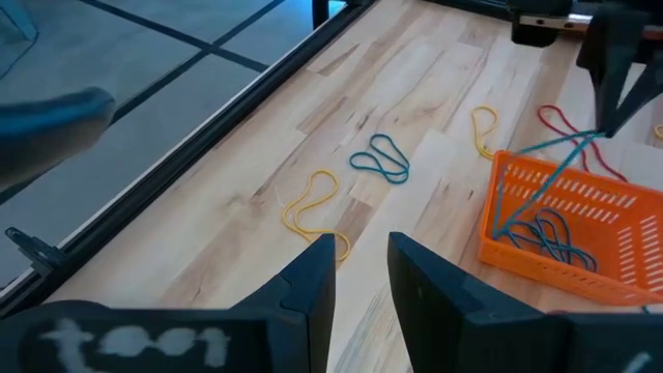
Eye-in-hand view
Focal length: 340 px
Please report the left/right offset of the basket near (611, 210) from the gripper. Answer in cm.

Right: 26.9 centimetres

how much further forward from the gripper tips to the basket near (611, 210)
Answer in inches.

8.3 inches

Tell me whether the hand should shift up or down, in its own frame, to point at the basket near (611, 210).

Down

